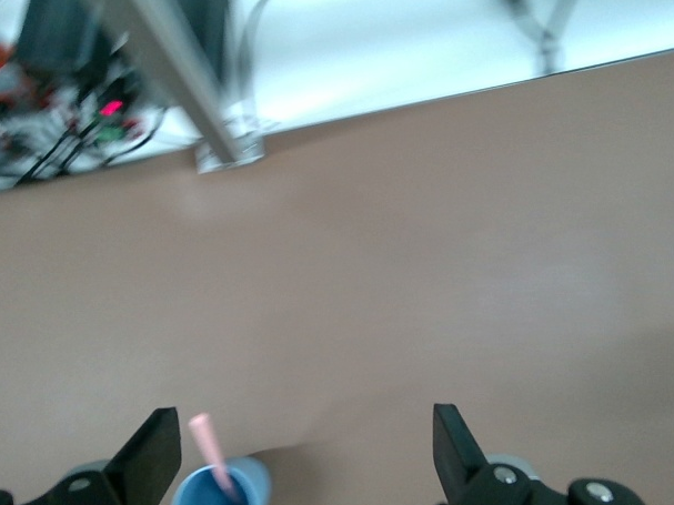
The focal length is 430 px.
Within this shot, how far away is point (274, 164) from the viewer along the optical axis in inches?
23.00

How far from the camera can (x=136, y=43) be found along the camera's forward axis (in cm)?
35.8

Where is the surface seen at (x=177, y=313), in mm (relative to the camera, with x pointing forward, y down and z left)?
(543, 78, 203)

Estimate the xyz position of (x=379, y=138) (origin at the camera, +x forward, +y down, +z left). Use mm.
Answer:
(580, -154, -57)

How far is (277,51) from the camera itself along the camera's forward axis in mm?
630

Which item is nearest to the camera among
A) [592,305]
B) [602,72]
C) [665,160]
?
[592,305]

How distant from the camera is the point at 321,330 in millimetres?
522

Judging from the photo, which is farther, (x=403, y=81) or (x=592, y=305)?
(x=403, y=81)

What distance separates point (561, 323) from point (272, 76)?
0.505 m

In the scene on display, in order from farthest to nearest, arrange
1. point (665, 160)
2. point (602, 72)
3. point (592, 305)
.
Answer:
point (602, 72) → point (665, 160) → point (592, 305)

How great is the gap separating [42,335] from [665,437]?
74.7 cm

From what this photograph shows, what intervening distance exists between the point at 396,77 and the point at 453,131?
0.114 metres

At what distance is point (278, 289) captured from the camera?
0.540 meters

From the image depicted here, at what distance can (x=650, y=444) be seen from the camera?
1.503 ft

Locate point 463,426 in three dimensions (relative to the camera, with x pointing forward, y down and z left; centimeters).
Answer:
(12.9, 5.3, -3.8)

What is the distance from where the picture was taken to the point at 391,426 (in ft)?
1.597

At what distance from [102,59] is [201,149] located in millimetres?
172

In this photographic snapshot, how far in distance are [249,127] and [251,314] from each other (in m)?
0.263

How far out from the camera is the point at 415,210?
21.64 inches

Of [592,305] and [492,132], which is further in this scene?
[492,132]

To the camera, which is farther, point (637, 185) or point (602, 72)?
point (602, 72)

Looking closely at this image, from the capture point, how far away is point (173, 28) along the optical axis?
37.2cm

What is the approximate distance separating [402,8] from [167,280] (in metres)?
0.510
